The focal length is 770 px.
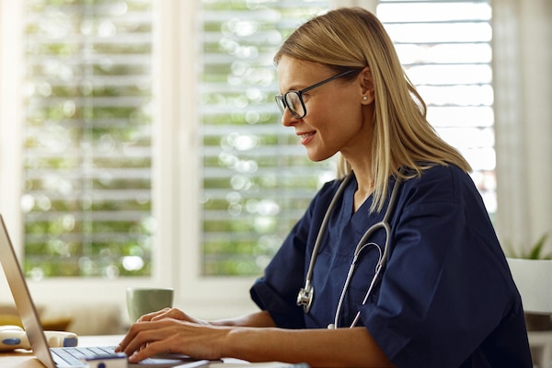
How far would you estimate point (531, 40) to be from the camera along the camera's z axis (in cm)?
300

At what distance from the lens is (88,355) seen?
1.20 metres

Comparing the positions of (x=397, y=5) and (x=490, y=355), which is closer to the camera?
(x=490, y=355)

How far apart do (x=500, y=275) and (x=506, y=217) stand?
6.09 ft

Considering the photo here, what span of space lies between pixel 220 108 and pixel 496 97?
1.09 meters

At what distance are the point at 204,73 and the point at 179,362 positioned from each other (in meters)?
2.12

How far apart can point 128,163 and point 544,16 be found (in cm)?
174

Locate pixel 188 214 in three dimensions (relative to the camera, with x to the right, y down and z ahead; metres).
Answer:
(-0.35, 0.12, 3.05)

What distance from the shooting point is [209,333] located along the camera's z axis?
1.11 meters

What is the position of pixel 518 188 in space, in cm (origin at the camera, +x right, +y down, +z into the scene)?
(93, 2, 297)

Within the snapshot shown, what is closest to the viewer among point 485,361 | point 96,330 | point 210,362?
point 210,362

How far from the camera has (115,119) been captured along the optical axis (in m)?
3.11

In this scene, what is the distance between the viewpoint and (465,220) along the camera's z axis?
124 cm

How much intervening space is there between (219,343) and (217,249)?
1.96 m

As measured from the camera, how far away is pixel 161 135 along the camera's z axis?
3.07 metres

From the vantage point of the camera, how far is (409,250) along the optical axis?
1.19 metres

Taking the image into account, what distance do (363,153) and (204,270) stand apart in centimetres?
165

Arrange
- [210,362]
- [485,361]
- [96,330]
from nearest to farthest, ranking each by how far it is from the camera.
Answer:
[210,362] → [485,361] → [96,330]

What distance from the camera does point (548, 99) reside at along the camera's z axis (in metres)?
2.97

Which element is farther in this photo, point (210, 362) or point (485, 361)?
point (485, 361)

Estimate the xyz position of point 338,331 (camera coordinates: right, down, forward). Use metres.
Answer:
(0.09, 0.21, 1.11)

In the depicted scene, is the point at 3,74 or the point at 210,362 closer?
the point at 210,362

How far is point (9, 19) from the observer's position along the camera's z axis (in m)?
3.12
